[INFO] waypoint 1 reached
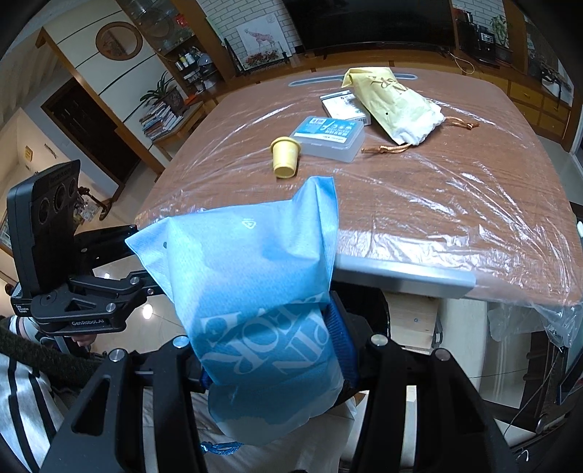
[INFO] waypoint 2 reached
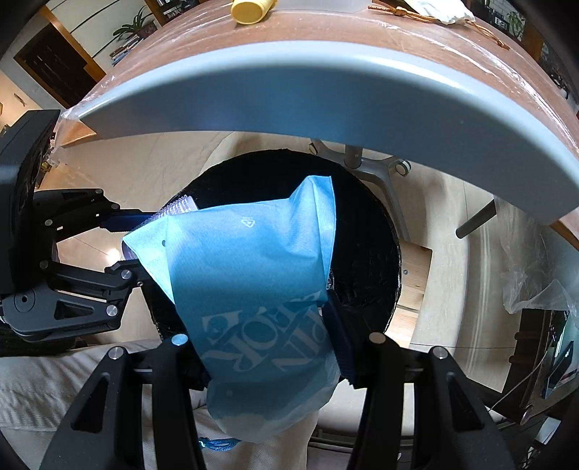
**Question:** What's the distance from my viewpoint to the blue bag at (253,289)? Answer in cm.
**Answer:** 8.9

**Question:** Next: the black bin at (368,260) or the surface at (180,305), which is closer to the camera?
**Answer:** surface at (180,305)

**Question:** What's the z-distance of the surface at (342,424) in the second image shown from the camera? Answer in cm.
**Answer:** 62.9

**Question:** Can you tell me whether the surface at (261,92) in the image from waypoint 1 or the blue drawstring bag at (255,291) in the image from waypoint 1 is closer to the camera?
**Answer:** blue drawstring bag at (255,291) in the image from waypoint 1

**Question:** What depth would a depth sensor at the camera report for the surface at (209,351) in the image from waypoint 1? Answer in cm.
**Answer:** 6.7

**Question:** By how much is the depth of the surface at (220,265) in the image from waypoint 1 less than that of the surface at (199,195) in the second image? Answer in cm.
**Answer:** 13.8

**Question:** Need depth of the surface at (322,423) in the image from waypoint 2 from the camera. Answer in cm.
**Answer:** 64.9

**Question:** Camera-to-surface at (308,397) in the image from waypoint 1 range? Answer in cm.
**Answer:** 8.4

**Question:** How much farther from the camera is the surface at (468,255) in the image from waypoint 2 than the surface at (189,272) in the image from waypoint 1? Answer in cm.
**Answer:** 61.7

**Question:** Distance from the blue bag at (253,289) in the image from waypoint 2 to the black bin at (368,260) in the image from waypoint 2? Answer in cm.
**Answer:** 11.7

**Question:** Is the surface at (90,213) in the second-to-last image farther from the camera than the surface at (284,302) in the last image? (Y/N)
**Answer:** Y

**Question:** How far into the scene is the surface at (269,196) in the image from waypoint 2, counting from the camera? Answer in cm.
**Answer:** 20.4

